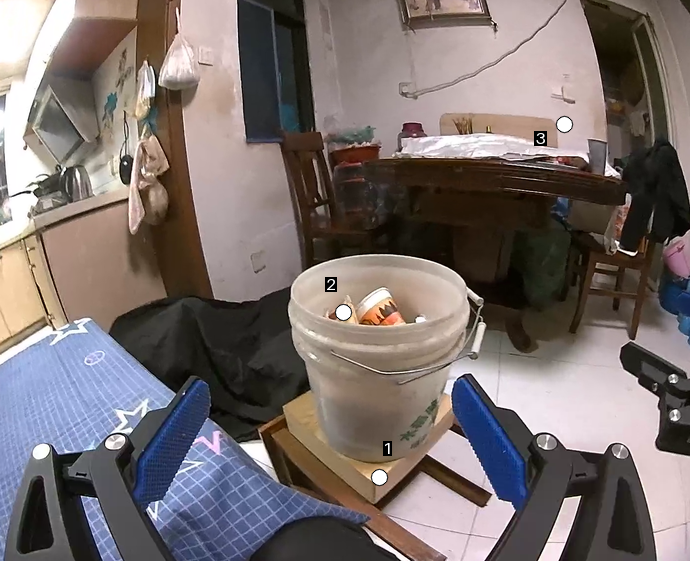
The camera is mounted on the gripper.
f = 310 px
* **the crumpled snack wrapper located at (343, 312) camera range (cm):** 45
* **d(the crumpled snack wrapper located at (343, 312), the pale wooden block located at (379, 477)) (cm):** 26
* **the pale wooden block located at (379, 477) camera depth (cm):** 38
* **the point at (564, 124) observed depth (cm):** 126
